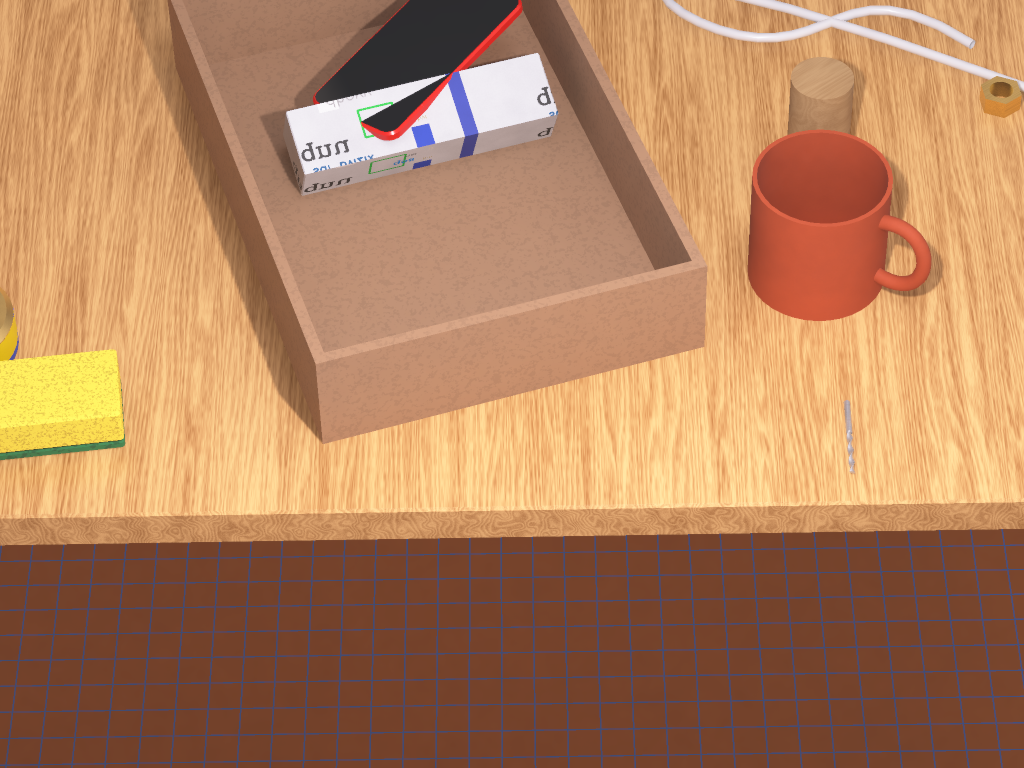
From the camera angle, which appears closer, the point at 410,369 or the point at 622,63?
the point at 410,369

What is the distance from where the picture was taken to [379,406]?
2.092 m

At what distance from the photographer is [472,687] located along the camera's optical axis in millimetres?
3065

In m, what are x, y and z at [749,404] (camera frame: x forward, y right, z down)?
(2.117, 0.153, 0.013)

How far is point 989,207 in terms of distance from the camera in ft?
7.334

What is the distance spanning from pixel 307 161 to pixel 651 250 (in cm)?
24.0

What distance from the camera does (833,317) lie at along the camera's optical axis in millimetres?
2165

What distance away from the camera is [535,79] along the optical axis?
7.403ft

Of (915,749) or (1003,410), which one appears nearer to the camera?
(1003,410)

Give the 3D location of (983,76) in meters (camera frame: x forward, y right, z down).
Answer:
(2.320, 0.333, -0.217)

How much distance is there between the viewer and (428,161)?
7.418 ft

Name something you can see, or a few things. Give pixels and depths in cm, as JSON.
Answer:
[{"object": "mug", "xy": [827, 253], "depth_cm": 212.0}]

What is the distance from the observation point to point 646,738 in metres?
3.022

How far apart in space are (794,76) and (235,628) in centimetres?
111.6

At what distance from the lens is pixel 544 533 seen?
6.820 feet

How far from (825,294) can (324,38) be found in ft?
1.455

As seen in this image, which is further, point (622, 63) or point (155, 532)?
point (622, 63)

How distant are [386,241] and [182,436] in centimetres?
21.3
